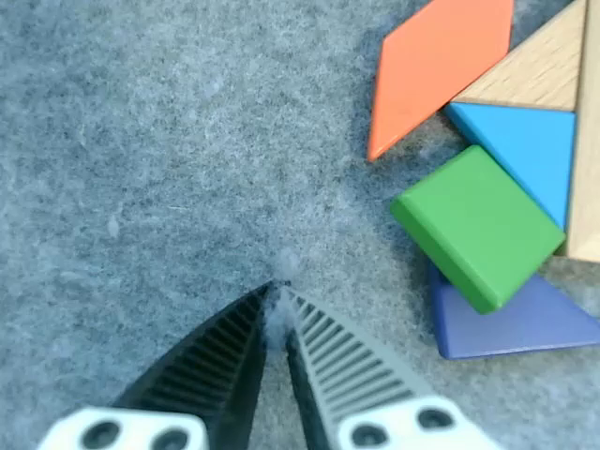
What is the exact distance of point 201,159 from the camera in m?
0.134

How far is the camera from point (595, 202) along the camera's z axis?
0.116 meters

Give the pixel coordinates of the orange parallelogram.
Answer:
(441, 66)

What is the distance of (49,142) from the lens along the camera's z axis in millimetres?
138

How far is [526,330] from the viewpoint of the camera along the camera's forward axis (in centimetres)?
11.5

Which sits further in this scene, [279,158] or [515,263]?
[279,158]

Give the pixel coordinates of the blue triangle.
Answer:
(525, 144)

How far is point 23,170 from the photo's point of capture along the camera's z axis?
139mm

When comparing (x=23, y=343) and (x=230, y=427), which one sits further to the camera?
(x=23, y=343)

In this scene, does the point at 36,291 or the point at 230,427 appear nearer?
the point at 230,427

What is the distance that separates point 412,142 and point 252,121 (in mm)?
49

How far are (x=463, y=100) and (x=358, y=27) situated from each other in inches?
1.53

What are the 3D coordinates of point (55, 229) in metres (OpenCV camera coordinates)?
(-0.079, 0.001, 0.138)

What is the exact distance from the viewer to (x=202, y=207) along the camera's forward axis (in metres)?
0.134

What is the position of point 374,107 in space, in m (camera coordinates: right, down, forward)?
(0.022, -0.034, 0.122)

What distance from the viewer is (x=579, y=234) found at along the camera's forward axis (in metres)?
0.116

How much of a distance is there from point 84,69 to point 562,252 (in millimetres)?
155

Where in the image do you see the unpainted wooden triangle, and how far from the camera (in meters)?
[534, 68], 0.122 meters

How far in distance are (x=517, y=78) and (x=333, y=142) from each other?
0.055 meters

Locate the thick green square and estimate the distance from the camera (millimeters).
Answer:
[478,226], 111 millimeters

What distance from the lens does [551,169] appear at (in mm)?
119

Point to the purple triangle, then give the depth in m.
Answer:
(511, 323), 0.115 m
